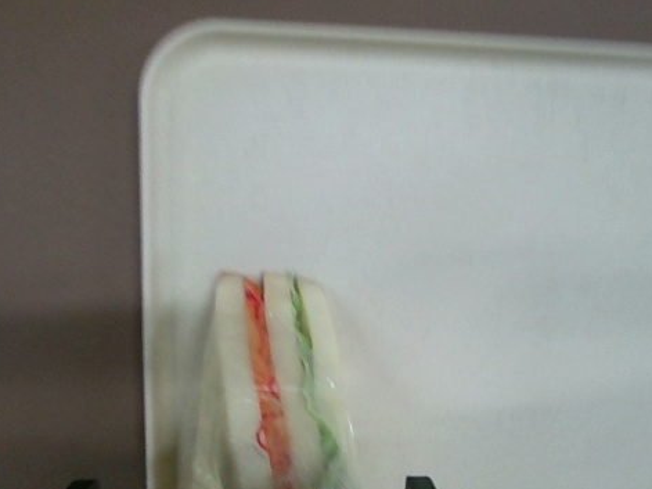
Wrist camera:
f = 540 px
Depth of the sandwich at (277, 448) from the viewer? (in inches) 7.4 in.
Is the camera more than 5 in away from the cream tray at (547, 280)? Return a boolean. True
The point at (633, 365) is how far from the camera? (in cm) 27.7 cm.
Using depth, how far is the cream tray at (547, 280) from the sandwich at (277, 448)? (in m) 0.164 m.
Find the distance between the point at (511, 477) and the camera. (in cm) 26.5 cm.
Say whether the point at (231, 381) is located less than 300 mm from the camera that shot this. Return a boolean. True
